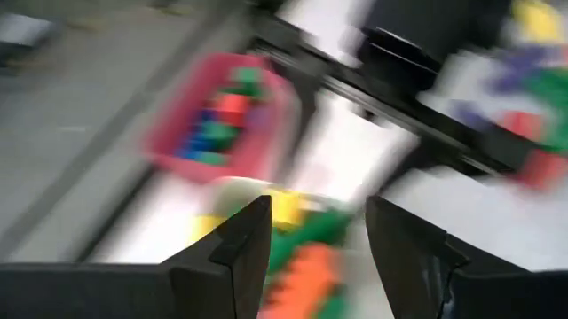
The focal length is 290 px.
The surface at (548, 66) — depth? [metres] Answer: ~0.378 metres
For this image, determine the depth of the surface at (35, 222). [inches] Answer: ~56.7 inches
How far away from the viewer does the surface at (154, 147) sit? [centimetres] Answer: ~34.2 centimetres
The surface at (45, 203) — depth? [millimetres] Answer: ~1501 millimetres
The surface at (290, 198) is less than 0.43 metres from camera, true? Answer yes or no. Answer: yes
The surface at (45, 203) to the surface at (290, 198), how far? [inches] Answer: ~70.5 inches
